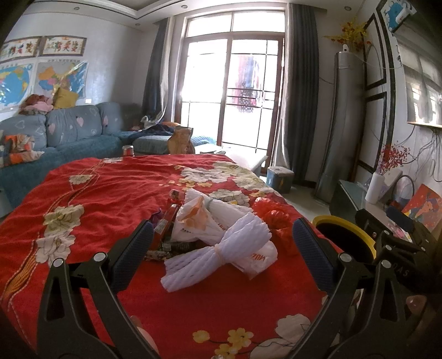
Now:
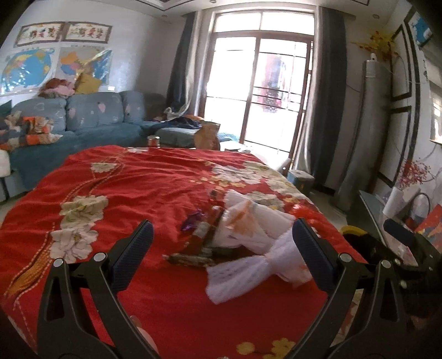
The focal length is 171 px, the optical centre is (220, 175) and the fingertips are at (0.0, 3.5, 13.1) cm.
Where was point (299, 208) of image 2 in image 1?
[259, 200]
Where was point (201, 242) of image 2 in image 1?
[160, 237]
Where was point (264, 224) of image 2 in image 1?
[219, 218]
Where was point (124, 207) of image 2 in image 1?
[98, 213]
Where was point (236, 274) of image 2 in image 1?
[188, 265]
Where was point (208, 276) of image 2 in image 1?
[166, 268]
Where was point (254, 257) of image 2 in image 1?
[205, 249]
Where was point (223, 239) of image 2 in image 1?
[179, 233]
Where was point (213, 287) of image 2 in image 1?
[166, 277]
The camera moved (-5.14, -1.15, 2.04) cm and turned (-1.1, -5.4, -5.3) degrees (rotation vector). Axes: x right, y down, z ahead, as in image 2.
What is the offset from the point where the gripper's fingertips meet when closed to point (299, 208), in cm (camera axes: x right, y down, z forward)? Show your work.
Match in image 1: (259, 200)
Lens distortion: too large to triangulate
Depth by eye ≈ 31.8 cm
Right of the camera ≈ 16.1 cm
Down from the camera ≈ 6.6 cm
Offset = (right, down, depth) - fingertips = (16.1, 6.6, 31.8) - (0.0, 3.5, 13.1) = (16.1, 3.1, 18.7) cm
Would the fingertips close on that exact spot? no
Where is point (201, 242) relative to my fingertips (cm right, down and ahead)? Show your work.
Match in image 1: (160, 237)
Lens distortion: too large to triangulate
Depth by eye ≈ 23.6 cm
Right of the camera ≈ -2.9 cm
Down from the camera ≈ 9.7 cm
Offset = (right, down, depth) - fingertips = (-2.9, 9.7, 23.6) - (0.0, 3.5, 13.1) = (-2.9, 6.2, 10.5) cm
Would the fingertips close on that exact spot? no
